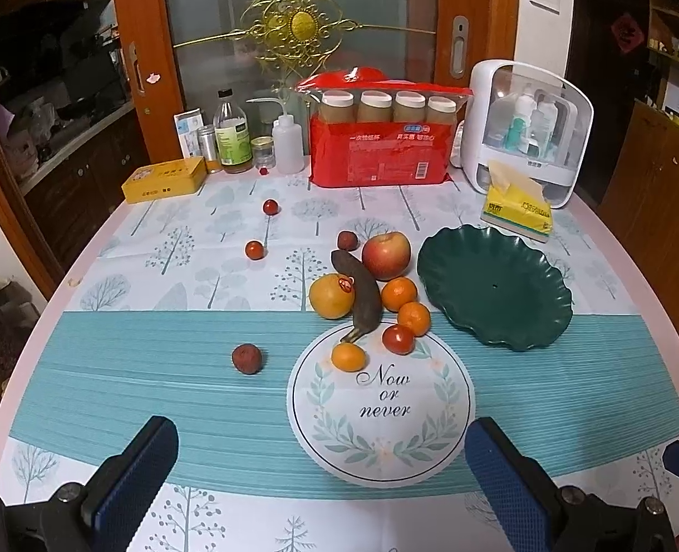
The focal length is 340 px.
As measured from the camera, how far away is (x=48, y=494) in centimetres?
22.0

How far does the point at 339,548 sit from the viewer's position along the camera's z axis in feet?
0.75

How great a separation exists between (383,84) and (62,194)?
145.6cm

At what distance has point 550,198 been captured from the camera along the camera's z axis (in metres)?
0.66

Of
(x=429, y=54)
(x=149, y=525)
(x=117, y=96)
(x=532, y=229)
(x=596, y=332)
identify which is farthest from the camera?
(x=117, y=96)

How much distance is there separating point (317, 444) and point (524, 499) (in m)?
0.27

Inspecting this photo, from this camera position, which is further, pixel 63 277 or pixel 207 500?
pixel 63 277

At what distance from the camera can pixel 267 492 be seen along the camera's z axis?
0.27 metres

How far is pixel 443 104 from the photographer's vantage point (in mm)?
578

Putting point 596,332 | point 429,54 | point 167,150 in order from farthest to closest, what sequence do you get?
point 167,150
point 429,54
point 596,332

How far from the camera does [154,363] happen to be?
368 mm

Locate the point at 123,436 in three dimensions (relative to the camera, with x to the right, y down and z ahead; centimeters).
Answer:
(-23.9, 17.0, 29.3)

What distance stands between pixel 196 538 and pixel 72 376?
282 millimetres

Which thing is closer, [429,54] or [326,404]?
[326,404]

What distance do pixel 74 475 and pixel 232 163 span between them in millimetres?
674

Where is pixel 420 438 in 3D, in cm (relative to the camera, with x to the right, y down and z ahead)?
(8.4, 16.0, 30.9)

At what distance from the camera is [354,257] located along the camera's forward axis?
470mm

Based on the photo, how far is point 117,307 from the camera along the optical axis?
17.17 inches

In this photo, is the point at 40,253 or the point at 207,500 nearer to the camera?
the point at 207,500

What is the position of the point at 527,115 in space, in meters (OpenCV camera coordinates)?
(0.409, -0.364, 0.610)

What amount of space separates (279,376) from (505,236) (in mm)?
424

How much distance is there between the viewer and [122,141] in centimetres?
164.2

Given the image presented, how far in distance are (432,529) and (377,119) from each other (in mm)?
613
